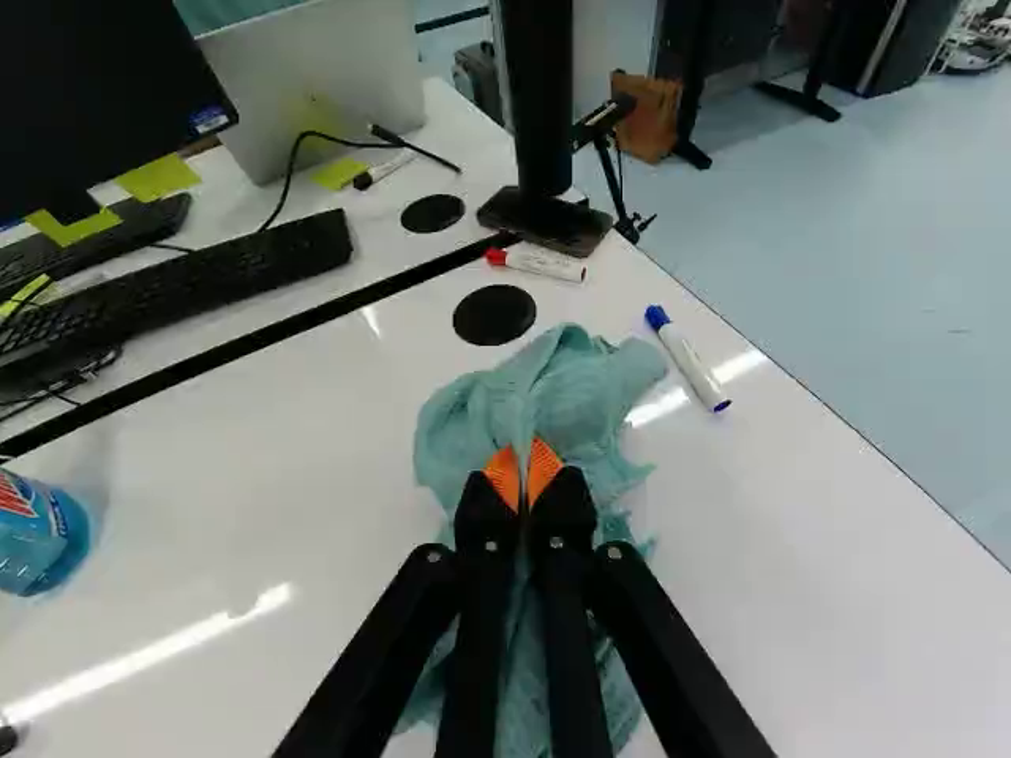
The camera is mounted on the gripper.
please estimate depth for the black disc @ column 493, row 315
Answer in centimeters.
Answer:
40.2 centimeters from the camera.
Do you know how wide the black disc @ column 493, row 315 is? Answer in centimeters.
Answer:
It's about 8.8 centimeters across.
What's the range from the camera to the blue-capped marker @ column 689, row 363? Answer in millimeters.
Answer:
It's 332 millimeters away.
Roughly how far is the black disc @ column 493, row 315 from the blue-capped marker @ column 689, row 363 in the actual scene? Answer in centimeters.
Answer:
It comes to 20.0 centimeters.
